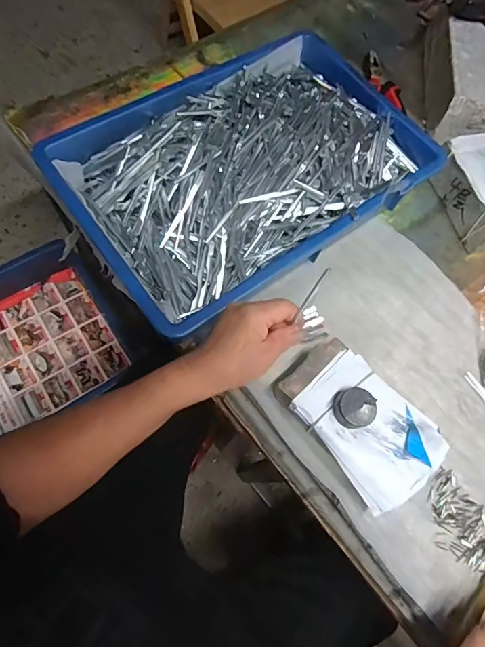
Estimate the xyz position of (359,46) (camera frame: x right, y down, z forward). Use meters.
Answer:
(0.192, -0.454, 0.665)

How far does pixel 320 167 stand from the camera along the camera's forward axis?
1.585 ft

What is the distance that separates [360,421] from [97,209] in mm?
370

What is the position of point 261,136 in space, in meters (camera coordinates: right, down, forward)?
(0.023, -0.225, 0.489)

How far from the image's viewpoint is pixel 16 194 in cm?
110.6

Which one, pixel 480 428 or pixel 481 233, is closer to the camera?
pixel 480 428

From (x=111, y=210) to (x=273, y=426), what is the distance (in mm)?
308

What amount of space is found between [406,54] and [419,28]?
6.6cm

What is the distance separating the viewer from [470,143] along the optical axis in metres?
0.537

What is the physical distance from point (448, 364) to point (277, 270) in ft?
0.792

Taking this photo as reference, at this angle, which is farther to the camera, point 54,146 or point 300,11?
point 300,11

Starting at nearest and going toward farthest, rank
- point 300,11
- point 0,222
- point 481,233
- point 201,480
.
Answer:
point 481,233 < point 300,11 < point 201,480 < point 0,222

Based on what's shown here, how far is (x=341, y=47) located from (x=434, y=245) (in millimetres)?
374

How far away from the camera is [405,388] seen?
469 millimetres

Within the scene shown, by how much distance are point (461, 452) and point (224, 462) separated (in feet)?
1.845

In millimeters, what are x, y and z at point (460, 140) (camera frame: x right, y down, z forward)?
(289, -242, 538)

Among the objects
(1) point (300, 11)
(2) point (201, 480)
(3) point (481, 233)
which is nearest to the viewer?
(3) point (481, 233)

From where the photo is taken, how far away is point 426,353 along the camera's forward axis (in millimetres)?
491

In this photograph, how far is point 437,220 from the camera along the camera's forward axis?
56.5 cm

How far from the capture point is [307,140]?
0.492 m

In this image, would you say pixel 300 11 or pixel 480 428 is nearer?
pixel 480 428

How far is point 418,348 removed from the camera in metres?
0.492

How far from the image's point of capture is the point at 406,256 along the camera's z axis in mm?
531
